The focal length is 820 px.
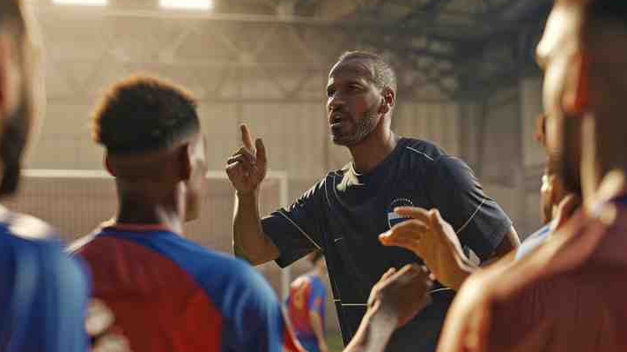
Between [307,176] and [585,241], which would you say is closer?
[585,241]

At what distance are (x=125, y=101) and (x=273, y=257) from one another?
7.79 feet

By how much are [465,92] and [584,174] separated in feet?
70.0

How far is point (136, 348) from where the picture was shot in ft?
5.84

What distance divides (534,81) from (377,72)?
1634cm

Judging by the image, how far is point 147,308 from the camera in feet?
5.89

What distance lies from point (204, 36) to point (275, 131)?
3.05 metres

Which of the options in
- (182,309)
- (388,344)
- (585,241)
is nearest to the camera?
(585,241)

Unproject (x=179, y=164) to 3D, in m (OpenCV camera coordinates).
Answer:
(-0.33, -0.03, 2.00)

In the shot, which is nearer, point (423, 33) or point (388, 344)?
point (388, 344)

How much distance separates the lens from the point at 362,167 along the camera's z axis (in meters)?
4.10

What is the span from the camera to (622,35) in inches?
45.4

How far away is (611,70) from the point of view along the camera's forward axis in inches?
45.7

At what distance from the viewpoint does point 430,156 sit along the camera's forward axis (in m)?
3.94

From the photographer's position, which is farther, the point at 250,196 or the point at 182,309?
the point at 250,196

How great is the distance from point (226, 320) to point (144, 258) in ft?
0.76

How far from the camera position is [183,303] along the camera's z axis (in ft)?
5.95

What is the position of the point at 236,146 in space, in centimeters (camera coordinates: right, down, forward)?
(-201, -78, 2141)

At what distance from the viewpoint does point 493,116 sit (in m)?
21.7

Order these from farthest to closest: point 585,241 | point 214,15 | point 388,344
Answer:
point 214,15, point 388,344, point 585,241

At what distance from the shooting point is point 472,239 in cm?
377

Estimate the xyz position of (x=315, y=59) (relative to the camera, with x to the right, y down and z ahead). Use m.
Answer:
(0.05, -2.82, 19.90)

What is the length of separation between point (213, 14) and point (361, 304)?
15.5 meters
